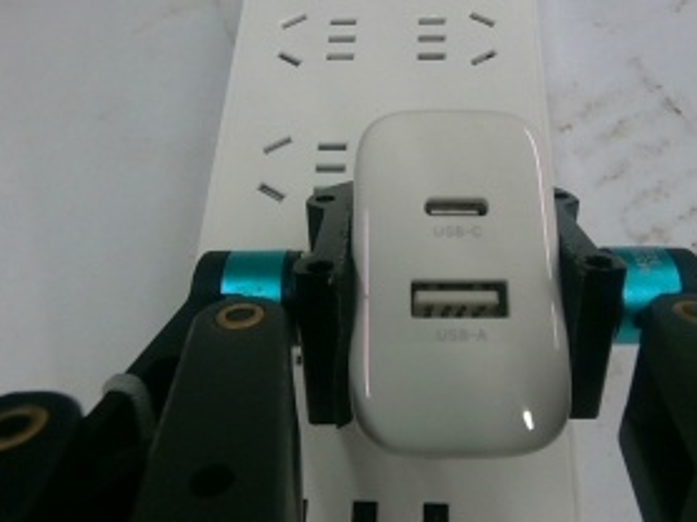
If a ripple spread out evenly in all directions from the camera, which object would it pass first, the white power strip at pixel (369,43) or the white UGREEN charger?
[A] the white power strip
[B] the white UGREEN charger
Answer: B
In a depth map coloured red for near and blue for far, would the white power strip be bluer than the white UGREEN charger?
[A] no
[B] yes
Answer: B
